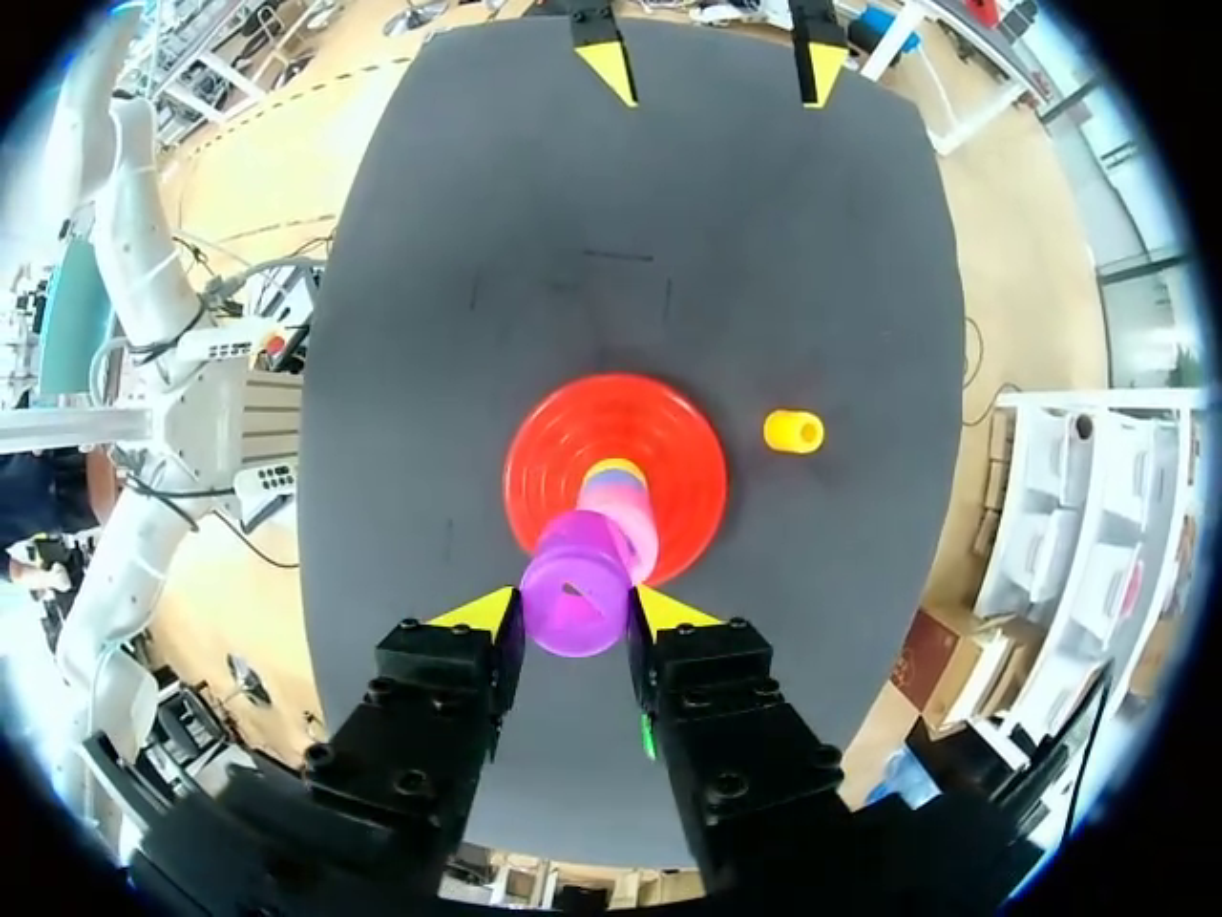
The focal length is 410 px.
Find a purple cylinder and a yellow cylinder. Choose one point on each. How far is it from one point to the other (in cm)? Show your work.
Purple cylinder: pixel (575, 587), depth ≈ 10.5 cm
Yellow cylinder: pixel (791, 430), depth ≈ 25.9 cm
Offset in the image plane ≈ 15.4 cm
Depth offset = 25.9 − 10.5 = 15.4 cm
Straight-line distance = √(offset in the image plane² + depth offset²) = √(15.4² + 15.4²) = 21.8 cm
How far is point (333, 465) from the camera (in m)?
0.346
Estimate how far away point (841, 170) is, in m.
0.263
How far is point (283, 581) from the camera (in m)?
1.240
